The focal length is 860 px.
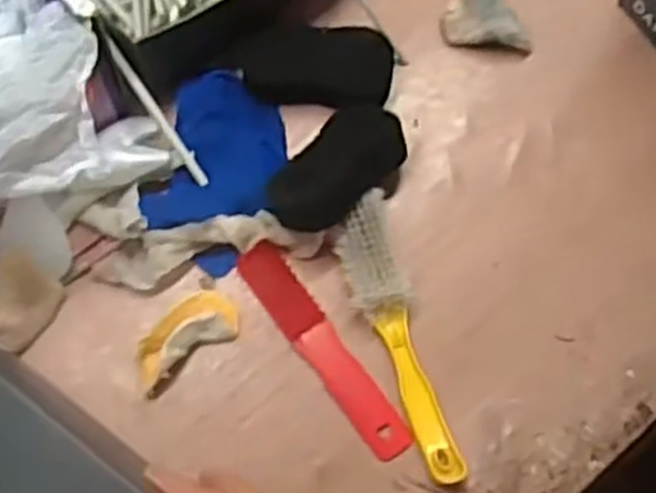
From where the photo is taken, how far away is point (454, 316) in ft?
2.191

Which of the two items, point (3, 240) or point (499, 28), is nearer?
point (3, 240)

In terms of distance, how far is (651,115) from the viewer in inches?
28.78

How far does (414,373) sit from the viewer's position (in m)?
0.652

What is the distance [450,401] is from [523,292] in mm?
106

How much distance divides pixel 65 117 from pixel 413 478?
35.5 centimetres

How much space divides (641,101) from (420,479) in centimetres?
36.6

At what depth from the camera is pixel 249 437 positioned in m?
0.638

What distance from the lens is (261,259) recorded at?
2.220 ft

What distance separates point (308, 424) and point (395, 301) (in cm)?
11.3

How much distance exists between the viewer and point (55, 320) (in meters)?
0.655

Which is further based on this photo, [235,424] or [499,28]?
[499,28]

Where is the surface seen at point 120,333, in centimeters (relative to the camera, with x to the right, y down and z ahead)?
(-16.0, 6.7, 65.9)

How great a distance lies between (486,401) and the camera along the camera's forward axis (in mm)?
649

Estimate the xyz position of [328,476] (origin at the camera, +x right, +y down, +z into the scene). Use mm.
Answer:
(0, 170, 637)

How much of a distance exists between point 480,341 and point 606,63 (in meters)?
0.272

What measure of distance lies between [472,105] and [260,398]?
0.302m

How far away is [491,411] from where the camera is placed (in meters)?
0.647

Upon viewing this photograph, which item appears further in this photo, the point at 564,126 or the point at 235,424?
the point at 564,126

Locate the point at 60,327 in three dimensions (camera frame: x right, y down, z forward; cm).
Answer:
(-20.6, 6.2, 65.5)

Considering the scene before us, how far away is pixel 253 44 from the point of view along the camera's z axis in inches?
27.60
